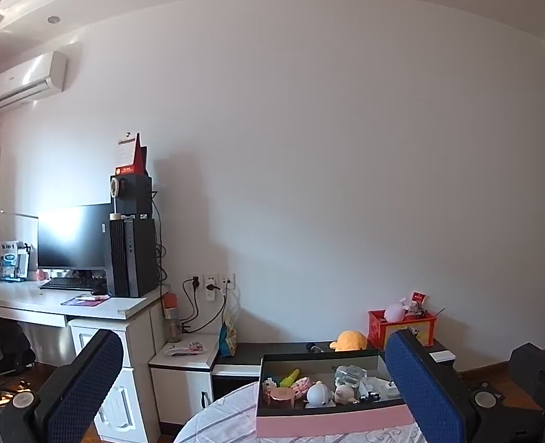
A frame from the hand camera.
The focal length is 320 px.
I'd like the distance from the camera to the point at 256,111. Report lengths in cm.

169.4 cm

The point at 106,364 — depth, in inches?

3.5 in

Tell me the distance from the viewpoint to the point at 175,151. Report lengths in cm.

168.9 cm

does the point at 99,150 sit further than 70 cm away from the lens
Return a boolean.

true

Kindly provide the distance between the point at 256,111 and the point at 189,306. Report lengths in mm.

1132 mm

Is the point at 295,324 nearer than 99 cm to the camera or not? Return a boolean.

false

